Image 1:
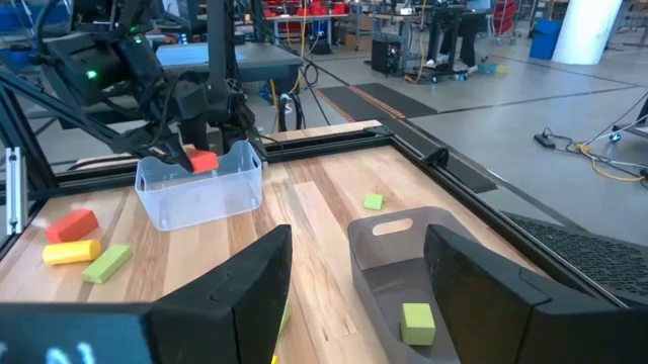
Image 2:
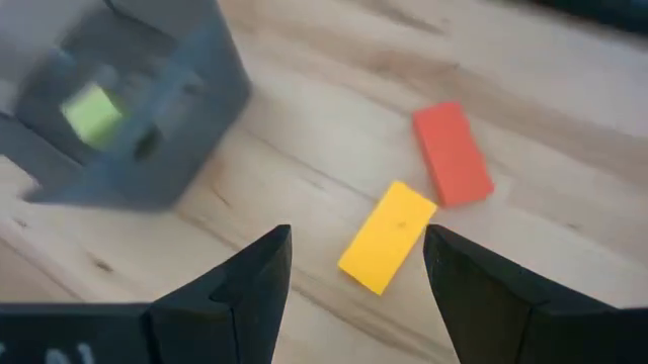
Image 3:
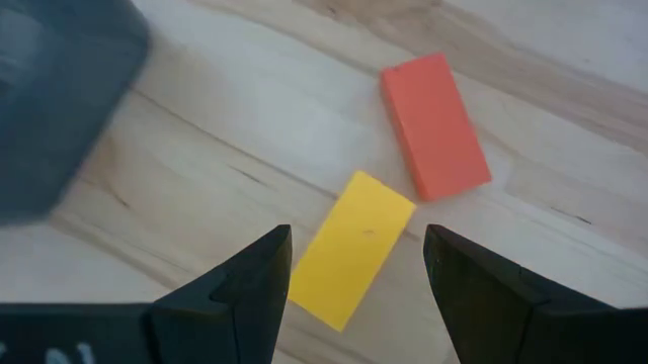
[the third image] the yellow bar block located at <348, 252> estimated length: 0.059m
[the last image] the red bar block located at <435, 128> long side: 0.061m
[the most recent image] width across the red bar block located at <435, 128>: 0.031m
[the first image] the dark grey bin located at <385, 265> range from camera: 0.452m
